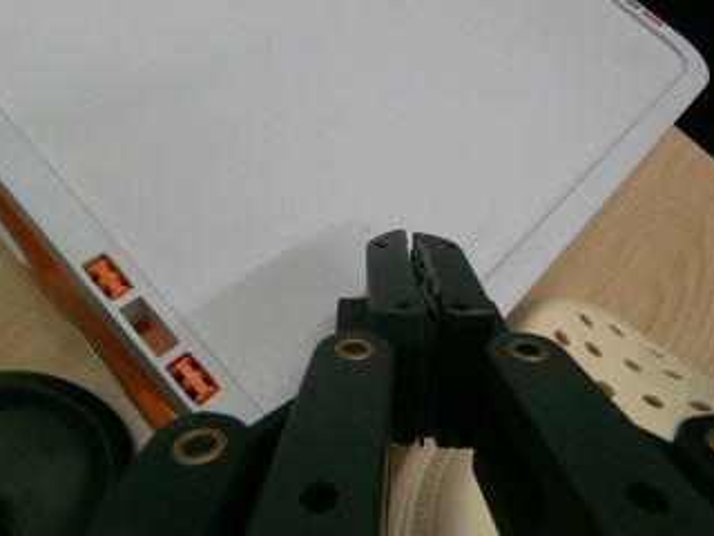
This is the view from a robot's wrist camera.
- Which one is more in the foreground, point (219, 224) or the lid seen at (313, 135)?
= point (219, 224)
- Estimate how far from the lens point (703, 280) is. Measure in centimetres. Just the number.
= 39.5
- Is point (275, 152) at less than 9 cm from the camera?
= no
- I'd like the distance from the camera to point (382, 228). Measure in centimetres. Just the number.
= 11.4
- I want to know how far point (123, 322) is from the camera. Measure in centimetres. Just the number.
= 9.1
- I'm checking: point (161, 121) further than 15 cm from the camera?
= no
